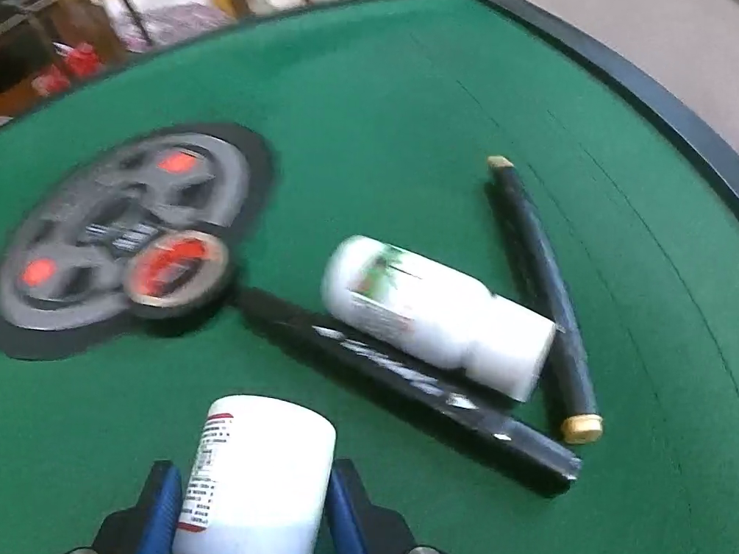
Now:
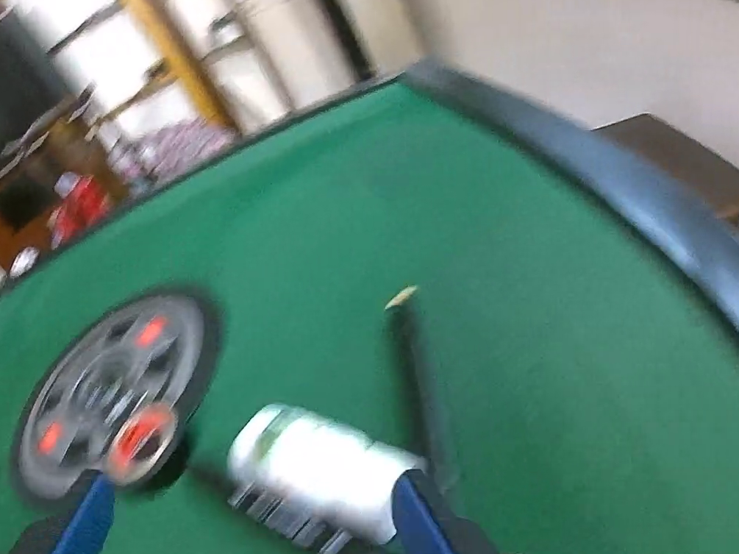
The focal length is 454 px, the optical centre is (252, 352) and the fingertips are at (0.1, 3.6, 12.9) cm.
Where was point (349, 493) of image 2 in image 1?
[486, 337]
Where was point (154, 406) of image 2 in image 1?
[189, 235]
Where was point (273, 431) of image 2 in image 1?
[384, 258]
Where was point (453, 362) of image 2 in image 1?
[554, 235]
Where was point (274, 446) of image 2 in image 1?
[387, 275]
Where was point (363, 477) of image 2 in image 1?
[499, 322]
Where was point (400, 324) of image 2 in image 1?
[499, 186]
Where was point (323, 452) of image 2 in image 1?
[449, 289]
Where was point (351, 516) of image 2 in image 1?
[490, 363]
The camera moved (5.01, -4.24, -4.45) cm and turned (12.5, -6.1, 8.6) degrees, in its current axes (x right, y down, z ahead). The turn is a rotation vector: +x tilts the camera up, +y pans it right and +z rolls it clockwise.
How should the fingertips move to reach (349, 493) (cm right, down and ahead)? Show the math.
Same point in image 1: (486, 337)
Lens distortion: noticeable, but triangulation still works here
Corrected for the turn = (486, 337) rotated by (-12.5, 6.1, -8.6) degrees = (556, 397)
Shift in x = 556 - 349 = 207 px
Pixels from centre = 556 - 252 = 304 px
Depth = (focal length * move right - pixels from centre * move ahead) / shift = (454 * 5.01 - 304 * (-4.45)) / 207 = (2274.54 - (-1352.8)) / 207 = 3627.34 / 207 = 17.5 cm
Right of the camera ≈ 3.9 cm
Down from the camera ≈ 5.7 cm
From the fingertips = (right, down, depth) - fingertips = (3.9, 5.7, 17.5) - (0.1, 3.6, 12.9) = (3.8, 2.1, 4.6) cm
Between the fingers? no
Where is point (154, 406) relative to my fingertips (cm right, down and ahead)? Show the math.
Same point in image 1: (189, 235)
Lens distortion: small
Corrected for the turn = (189, 235) rotated by (-12.5, 6.1, -8.6) degrees = (230, 344)
Shift in x = 230 - 154 = 76 px
Pixels from centre = 230 - 252 = -22 px
Depth = (focal length * move right - pixels from centre * move ahead) / shift = (454 * 5.01 - (-22) * (-4.45)) / 76 = (2274.54 - 97.9) / 76 = 2176.64 / 76 = 28.6 cm
Right of the camera ≈ -6.3 cm
Down from the camera ≈ 3.5 cm
From the fingertips = (right, down, depth) - fingertips = (-6.3, 3.5, 28.6) - (0.1, 3.6, 12.9) = (-6.4, -0.1, 15.7) cm
Between the fingers? no
